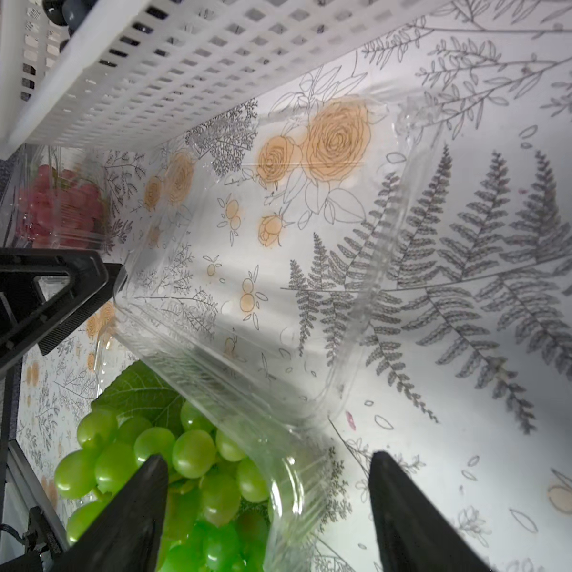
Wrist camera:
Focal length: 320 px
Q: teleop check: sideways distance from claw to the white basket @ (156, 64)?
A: Roughly 2.1 inches to the left.
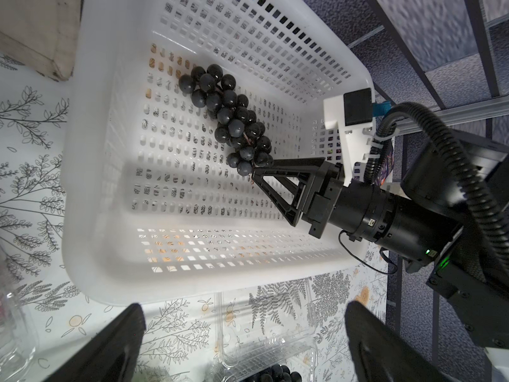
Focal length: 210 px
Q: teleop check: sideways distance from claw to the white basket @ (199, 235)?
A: Roughly 1.9 inches to the left.
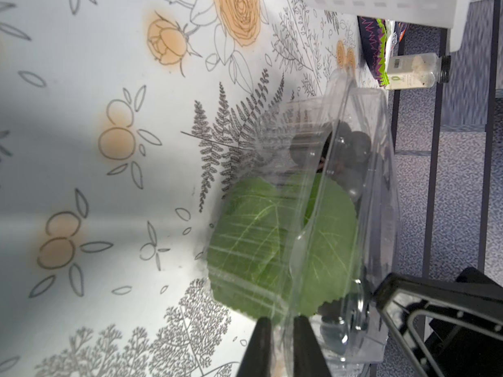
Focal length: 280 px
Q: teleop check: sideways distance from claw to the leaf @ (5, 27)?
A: Roughly 2.8 inches to the left.
